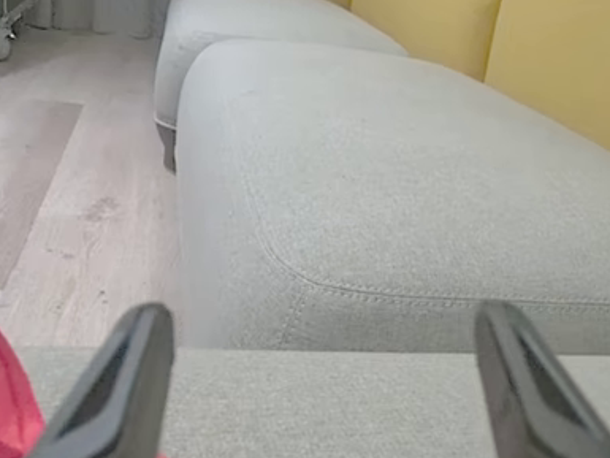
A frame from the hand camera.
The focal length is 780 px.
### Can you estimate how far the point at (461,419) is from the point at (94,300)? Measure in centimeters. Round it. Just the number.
93

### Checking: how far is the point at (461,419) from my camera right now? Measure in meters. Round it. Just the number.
0.34

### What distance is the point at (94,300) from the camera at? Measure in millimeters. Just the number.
1183

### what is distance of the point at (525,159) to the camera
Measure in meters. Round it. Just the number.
0.84

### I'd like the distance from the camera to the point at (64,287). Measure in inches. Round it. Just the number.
48

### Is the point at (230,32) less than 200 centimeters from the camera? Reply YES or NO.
YES

